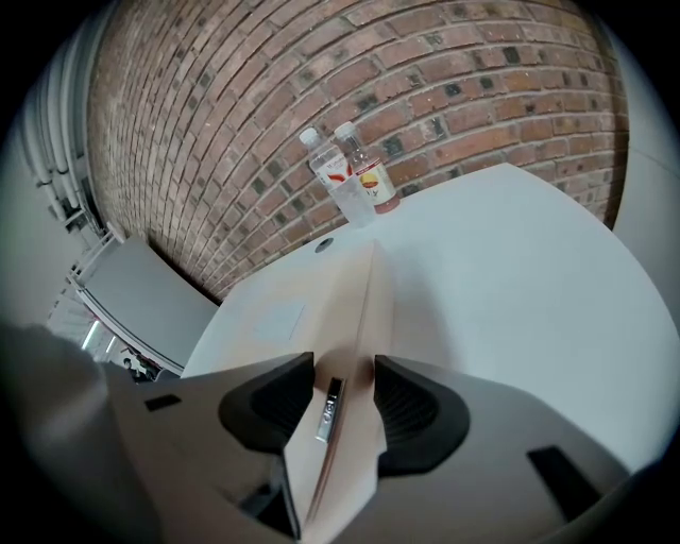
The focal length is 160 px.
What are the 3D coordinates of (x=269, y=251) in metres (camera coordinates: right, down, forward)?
(-0.286, -0.096, 0.593)

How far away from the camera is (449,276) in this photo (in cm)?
16.1

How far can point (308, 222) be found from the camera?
472 millimetres

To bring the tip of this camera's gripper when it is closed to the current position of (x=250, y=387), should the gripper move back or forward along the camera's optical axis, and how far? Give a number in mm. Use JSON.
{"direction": "back", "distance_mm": 49}

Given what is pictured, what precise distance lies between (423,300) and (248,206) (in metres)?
0.56

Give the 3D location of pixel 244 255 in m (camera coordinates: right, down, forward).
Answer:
(-0.430, -0.089, 0.642)

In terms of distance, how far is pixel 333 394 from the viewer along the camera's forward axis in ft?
0.31

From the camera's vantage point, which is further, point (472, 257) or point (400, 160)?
point (400, 160)

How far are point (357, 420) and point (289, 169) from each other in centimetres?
49.0

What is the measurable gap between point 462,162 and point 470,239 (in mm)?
256

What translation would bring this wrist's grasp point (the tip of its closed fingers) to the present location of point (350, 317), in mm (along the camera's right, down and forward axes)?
(13, -21, 16)

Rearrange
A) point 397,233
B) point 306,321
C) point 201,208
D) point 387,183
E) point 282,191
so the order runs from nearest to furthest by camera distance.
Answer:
point 306,321 < point 397,233 < point 387,183 < point 282,191 < point 201,208

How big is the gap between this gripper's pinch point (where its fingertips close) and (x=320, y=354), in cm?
1.4

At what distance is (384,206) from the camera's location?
328 millimetres

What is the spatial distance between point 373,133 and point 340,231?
246 millimetres

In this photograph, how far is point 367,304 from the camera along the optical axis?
12.4cm

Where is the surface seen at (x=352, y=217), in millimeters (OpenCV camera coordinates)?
(22, -131, 346)

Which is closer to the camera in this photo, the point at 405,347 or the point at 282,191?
the point at 405,347

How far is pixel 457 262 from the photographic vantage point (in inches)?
6.49

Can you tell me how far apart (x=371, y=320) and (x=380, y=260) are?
6.1cm

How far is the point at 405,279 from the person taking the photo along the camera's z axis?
0.646 feet

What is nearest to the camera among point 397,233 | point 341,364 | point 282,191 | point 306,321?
point 341,364

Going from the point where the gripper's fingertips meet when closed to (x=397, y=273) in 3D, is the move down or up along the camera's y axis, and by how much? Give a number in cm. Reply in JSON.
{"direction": "up", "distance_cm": 5.6}

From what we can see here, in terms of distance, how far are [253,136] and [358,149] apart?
281 mm

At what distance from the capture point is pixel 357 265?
0.475ft

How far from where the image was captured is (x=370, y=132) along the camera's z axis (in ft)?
0.90

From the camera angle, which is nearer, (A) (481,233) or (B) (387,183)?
(A) (481,233)
